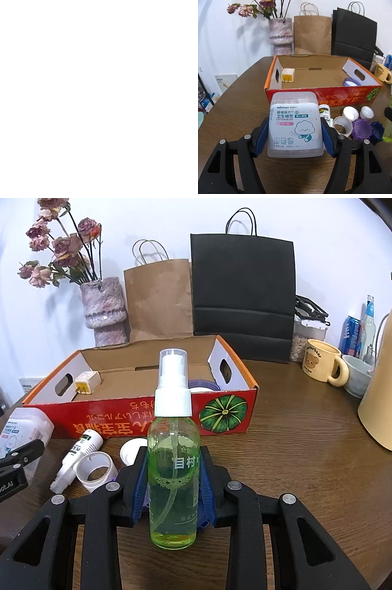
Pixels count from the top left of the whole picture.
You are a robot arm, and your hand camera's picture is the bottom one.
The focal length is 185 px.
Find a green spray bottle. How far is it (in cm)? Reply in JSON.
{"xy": [173, 470], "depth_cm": 9.4}
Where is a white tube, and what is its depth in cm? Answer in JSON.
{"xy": [77, 457], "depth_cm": 18.4}
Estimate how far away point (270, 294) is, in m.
0.330
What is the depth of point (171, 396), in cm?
10.5
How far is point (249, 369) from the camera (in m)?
0.390
